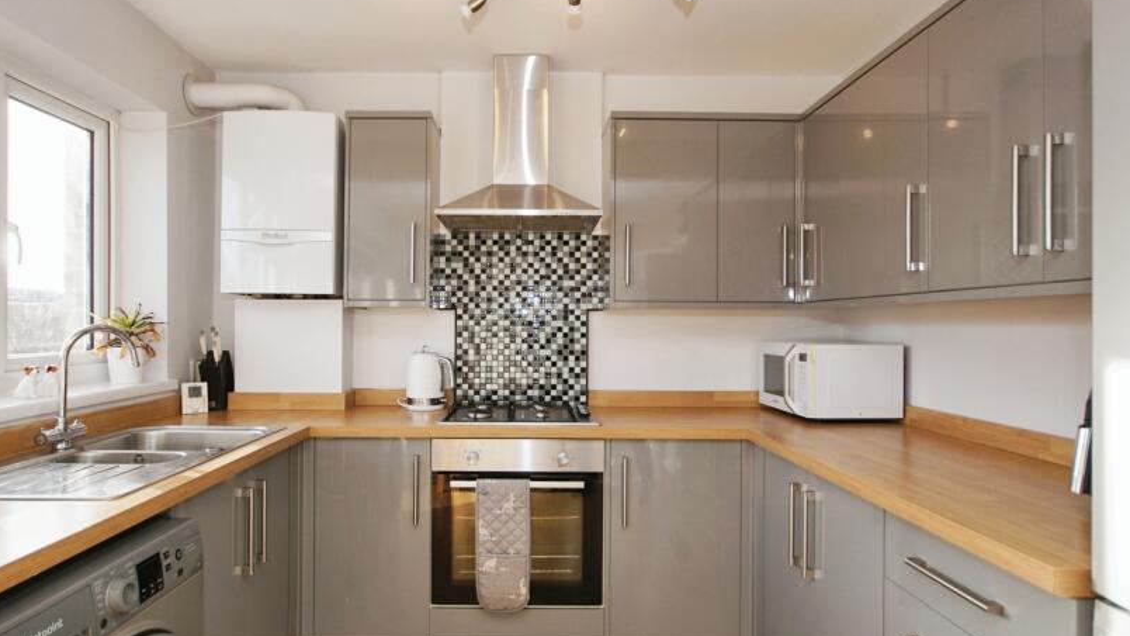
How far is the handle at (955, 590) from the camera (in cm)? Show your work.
Edges: (904, 557), (1006, 616)
Physical size ≈ 21.4 cm
Size in the image = √((1006 − 904)² + (616 − 557)²) = 118 px
Focal length ≈ 600 px
Depth = focal length × physical size / size in the image = 600 × 21.4 / 118 = 108.8 cm
